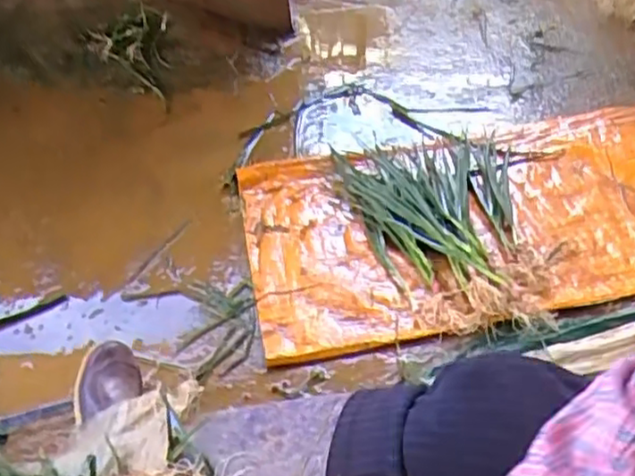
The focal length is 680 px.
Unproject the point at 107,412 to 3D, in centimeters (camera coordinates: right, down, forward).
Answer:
(-22.0, 18.3, 73.3)

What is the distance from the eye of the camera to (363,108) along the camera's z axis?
1.471 meters

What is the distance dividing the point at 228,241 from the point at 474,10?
111.2cm

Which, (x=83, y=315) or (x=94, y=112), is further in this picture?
(x=94, y=112)

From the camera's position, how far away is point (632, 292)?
0.930 meters

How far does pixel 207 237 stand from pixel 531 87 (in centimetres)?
80.7

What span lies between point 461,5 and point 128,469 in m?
1.597

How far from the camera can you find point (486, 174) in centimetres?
120.4

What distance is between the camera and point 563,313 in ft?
2.961

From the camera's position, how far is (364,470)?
516mm

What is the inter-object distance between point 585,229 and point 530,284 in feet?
0.641

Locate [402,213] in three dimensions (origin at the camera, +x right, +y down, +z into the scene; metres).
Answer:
(0.132, -0.038, 1.053)

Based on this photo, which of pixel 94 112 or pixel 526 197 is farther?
pixel 94 112

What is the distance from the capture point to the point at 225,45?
5.569ft

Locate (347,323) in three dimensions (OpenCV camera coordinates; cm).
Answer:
(4.2, 11.6, 92.2)

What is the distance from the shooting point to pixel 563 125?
50.15 inches

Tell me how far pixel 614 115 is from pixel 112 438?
104.5cm

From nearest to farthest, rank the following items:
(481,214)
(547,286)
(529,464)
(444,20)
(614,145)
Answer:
(529,464), (547,286), (481,214), (614,145), (444,20)

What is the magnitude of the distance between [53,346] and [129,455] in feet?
1.127

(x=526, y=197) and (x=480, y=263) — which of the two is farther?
(x=526, y=197)

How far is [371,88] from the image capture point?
5.122 feet

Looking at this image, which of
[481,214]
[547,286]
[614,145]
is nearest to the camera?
[547,286]

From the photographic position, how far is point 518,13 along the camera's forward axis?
1.789m
